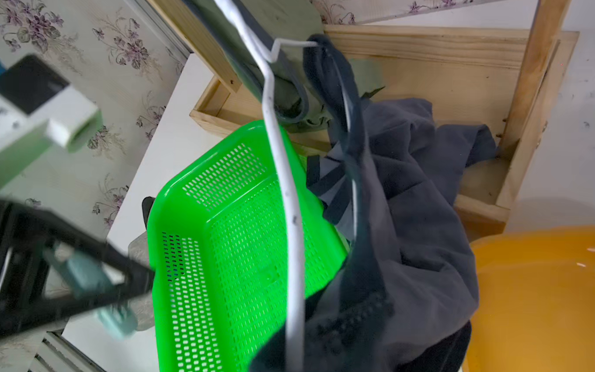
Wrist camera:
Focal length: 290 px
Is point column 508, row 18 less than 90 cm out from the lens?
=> yes
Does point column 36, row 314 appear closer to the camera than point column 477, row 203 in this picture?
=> yes
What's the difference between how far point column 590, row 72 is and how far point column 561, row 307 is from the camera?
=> around 8.6 cm
